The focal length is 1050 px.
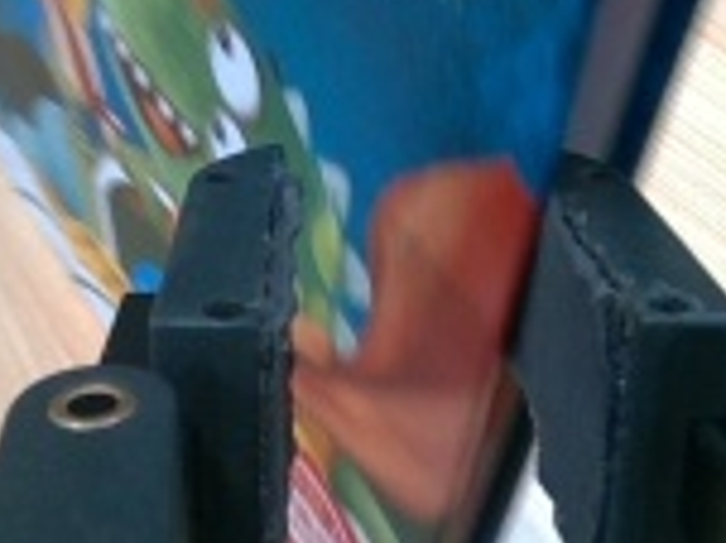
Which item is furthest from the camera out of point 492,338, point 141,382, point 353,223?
point 353,223

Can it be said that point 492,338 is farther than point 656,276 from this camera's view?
Yes

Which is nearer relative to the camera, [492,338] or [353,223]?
[492,338]

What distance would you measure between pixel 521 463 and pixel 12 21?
0.159 m

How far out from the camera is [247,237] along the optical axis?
0.278 feet

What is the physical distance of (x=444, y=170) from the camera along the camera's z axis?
0.323 feet

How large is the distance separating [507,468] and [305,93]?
50 mm

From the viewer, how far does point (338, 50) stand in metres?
0.112

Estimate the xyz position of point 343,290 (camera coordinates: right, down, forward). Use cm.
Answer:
(-0.3, 0.2, 13.5)

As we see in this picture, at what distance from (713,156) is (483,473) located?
19.4cm

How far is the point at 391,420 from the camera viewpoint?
13.3 cm

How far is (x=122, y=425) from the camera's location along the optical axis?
0.220ft

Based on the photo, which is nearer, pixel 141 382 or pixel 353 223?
pixel 141 382

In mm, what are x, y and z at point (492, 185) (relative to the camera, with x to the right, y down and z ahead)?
(12, -8, 94)

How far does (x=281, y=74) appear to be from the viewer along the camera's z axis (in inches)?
5.17

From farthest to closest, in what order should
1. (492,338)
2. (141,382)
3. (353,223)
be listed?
1. (353,223)
2. (492,338)
3. (141,382)

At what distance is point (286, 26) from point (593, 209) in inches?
2.10

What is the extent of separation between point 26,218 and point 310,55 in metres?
0.154

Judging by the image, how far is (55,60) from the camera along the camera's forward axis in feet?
0.697

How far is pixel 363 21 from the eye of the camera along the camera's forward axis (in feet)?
0.341

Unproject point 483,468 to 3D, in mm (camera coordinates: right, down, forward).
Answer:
(13, 21, 119)

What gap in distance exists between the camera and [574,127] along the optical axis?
9.0 centimetres

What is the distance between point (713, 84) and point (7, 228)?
0.668 ft
